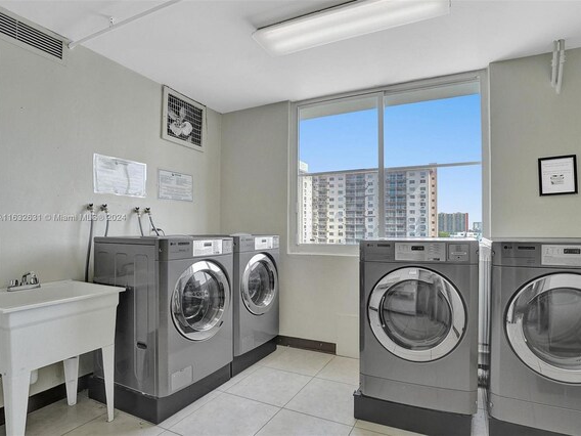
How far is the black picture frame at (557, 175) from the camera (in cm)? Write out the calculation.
Edge pixels: (558, 155), (557, 195)
Physical size ≈ 29.9 cm
Apparent size = √((558 − 557)² + (195 − 155)²) = 40 px
Focal length ≈ 300 px
Distance from the camera = focal length × physical size / apparent size = 300 × 29.9 / 40 = 224.2 cm
